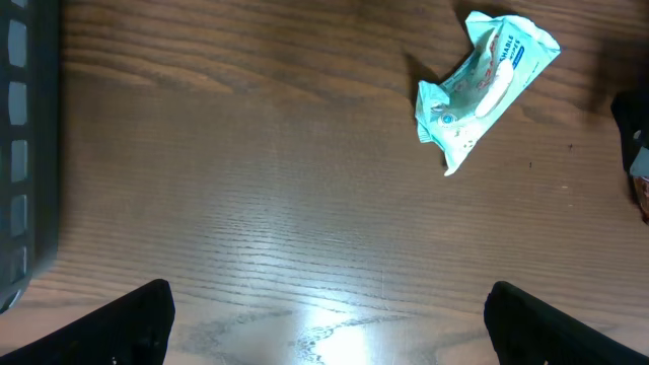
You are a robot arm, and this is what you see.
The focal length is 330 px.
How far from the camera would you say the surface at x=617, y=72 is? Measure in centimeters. 27.5cm
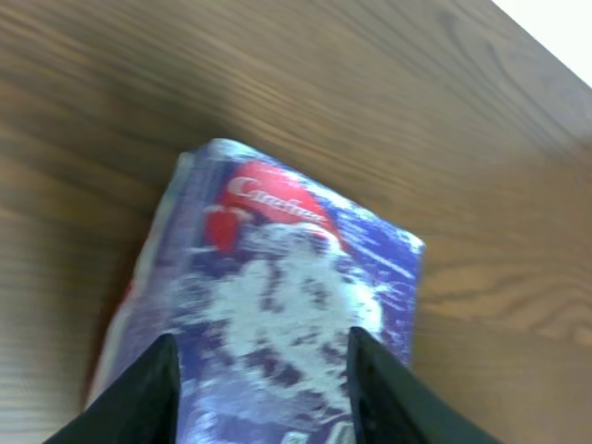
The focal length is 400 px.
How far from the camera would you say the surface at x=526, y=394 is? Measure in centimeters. 34.3cm
